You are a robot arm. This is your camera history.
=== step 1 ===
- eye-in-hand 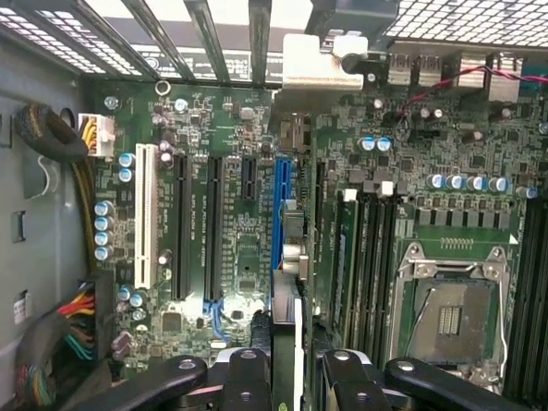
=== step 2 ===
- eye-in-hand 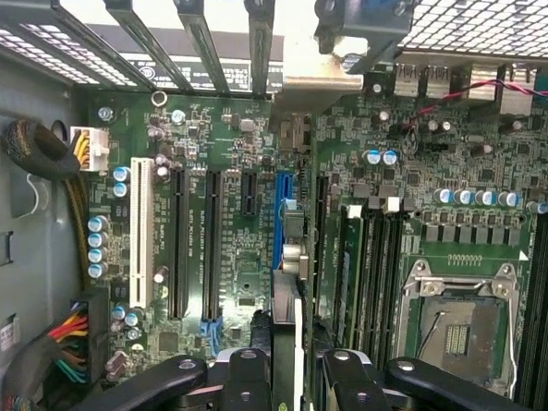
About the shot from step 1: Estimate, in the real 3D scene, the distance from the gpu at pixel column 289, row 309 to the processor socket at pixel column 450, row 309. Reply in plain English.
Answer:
Somewhere around 15.6 cm.
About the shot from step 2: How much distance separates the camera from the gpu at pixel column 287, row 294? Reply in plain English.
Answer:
Its depth is about 14.3 cm.
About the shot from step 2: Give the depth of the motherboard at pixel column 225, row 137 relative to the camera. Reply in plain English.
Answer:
The depth is 21.4 cm.
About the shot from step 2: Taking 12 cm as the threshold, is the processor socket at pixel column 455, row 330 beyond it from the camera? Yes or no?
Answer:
Yes
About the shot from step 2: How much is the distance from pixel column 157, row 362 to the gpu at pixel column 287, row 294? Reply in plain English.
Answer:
roughly 12.9 cm
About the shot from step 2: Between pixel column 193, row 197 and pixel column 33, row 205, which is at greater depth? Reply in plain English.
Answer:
Pixel column 193, row 197 is deeper.
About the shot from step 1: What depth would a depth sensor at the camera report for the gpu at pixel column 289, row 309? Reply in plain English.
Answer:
Looks like 13.4 cm.
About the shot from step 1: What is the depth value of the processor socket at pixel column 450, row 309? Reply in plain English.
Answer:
Somewhere near 23.9 cm.
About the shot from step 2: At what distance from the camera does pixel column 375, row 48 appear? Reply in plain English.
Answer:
I'd estimate 12.2 cm.
